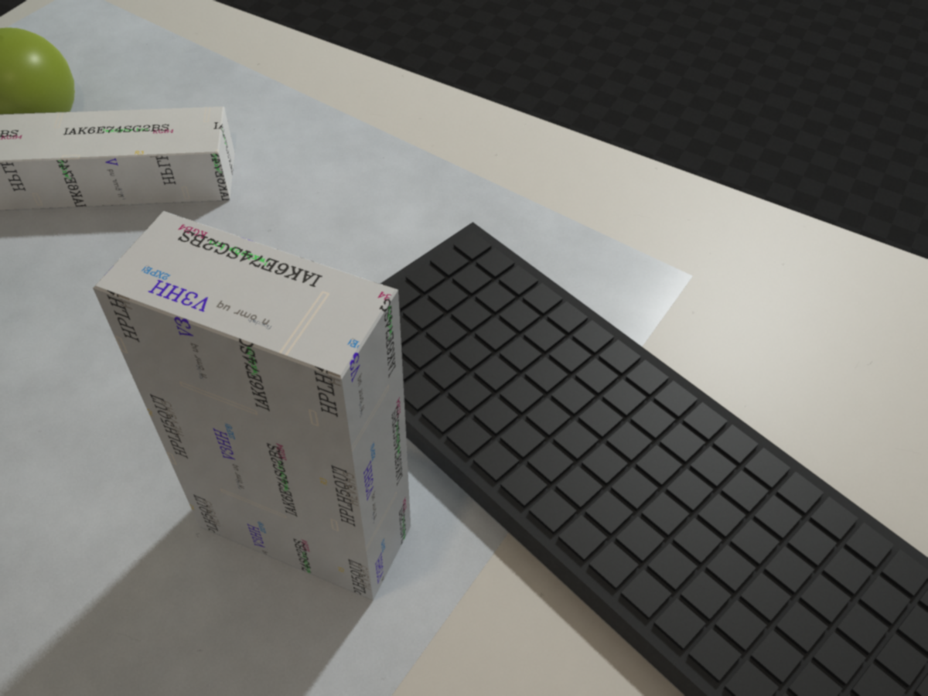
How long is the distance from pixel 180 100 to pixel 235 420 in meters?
0.388

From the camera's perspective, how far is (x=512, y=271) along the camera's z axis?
528 mm

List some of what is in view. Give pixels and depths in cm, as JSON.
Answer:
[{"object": "keyboard", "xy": [650, 490], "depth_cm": 44.1}]

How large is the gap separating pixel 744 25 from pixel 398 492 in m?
2.044

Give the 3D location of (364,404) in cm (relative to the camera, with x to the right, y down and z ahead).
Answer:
(-3.4, 1.9, 31.5)

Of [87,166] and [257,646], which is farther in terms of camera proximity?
[87,166]

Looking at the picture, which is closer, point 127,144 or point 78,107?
point 127,144

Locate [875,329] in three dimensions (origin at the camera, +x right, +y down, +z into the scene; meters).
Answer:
(0.239, -0.011, 0.529)

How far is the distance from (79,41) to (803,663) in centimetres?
64.4

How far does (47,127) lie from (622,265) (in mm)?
365

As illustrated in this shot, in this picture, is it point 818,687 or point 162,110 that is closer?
point 818,687

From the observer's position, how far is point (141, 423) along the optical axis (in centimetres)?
47.9

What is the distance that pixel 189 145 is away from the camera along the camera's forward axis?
1.828ft

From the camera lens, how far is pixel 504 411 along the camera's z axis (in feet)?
1.534

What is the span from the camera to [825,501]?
1.440 ft

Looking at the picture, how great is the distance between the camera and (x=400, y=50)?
6.719 ft

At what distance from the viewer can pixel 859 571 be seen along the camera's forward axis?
16.41 inches

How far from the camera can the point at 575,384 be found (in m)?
0.479
